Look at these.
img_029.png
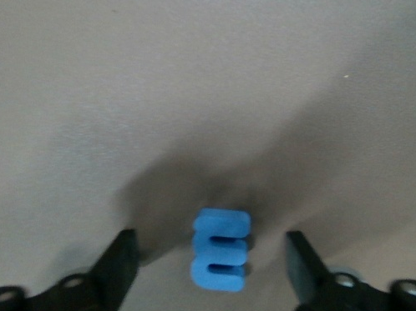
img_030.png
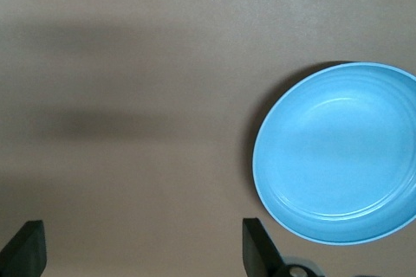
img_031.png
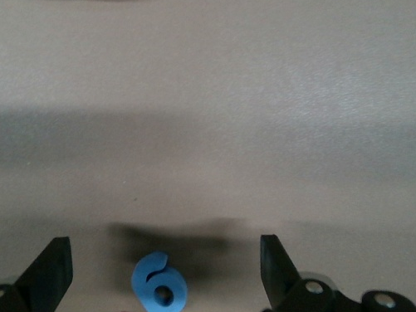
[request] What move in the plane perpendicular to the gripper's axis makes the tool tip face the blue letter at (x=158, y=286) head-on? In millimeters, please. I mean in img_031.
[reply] Shift it 4 millimetres to the left and 25 millimetres down.
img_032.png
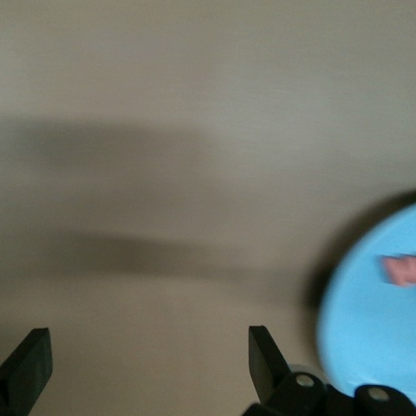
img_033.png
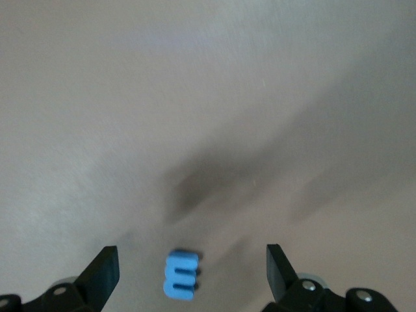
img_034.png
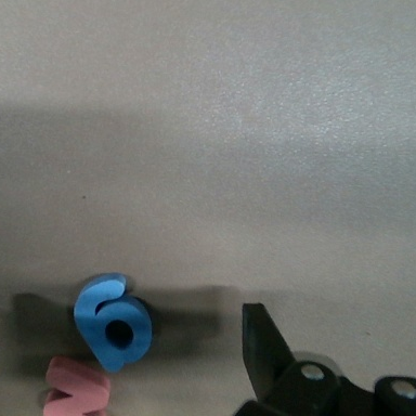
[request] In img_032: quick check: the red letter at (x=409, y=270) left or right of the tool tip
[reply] It's right for the red letter at (x=409, y=270).
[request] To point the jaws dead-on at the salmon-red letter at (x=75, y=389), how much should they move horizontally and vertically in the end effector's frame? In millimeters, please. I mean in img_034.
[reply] Slide 16 millimetres to the left and 25 millimetres down.
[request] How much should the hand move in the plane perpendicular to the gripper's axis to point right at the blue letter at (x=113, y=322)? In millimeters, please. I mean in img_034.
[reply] About 2 millimetres to the left and 1 millimetre down.
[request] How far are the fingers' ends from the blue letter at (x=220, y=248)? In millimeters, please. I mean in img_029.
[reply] Around 26 millimetres, I'd say.
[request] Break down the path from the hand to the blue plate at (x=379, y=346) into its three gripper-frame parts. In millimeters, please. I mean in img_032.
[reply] 179 millimetres to the right, 63 millimetres down and 97 millimetres forward, relative to the hand.
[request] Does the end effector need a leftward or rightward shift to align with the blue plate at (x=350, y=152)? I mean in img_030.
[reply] From what I can see, right.
